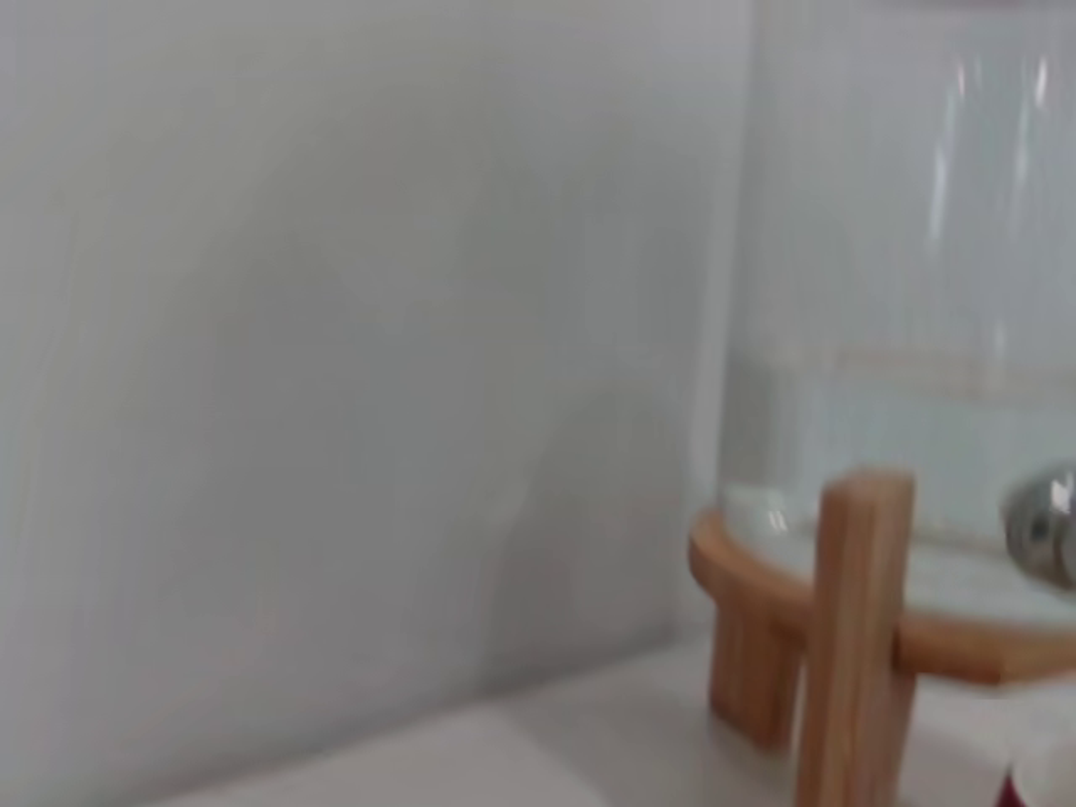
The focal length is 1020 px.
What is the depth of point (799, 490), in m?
0.299
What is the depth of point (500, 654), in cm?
44.4
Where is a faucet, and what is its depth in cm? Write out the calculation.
Pixel: (1051, 527)
Endpoints: (1038, 473), (1038, 579)
Size in pixels = 579 - 473 = 106 px
Physical size: about 2.7 cm
Distance = focal length * physical size / size in pixels = 1020 * 2.7 / 106 = 26.0 cm
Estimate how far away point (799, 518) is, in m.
0.298
